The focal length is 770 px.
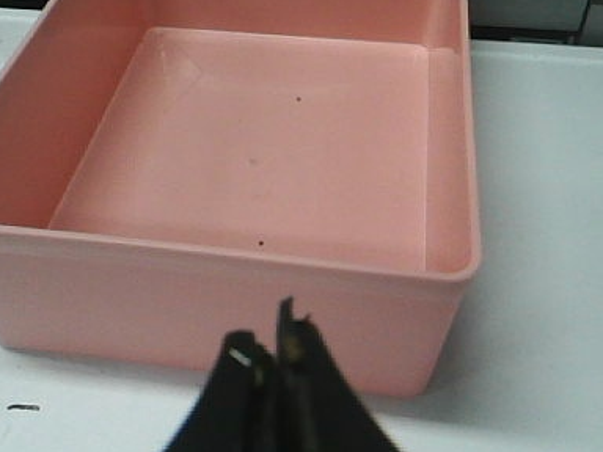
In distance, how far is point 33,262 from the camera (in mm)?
326

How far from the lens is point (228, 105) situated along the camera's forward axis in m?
0.526

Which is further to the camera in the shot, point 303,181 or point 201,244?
point 303,181

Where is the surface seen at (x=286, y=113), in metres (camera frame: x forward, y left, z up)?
(0.522, 0.010, 0.076)

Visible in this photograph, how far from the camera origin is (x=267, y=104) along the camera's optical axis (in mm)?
528

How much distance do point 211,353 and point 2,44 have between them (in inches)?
13.75

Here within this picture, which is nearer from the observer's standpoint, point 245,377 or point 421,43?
point 245,377

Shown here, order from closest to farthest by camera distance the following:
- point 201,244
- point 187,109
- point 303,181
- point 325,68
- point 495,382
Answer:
1. point 495,382
2. point 201,244
3. point 303,181
4. point 187,109
5. point 325,68

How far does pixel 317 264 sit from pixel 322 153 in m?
0.203

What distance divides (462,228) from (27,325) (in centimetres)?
20.7

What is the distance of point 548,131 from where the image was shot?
0.517 m

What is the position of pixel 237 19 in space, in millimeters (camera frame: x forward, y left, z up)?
(579, 48, 157)

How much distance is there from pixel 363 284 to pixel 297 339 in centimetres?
19.9

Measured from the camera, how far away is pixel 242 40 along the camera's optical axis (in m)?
0.583

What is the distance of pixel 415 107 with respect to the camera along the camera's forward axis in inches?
20.81

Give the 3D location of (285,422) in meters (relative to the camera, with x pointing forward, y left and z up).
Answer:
(0.095, 0.002, -0.024)

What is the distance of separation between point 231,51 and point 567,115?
24.1 cm

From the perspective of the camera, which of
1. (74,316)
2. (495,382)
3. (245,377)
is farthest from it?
(495,382)

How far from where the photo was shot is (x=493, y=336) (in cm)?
40.4

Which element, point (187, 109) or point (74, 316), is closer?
point (74, 316)

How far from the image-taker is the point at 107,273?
325 millimetres

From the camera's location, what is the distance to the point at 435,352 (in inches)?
13.54

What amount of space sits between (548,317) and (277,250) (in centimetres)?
14.7
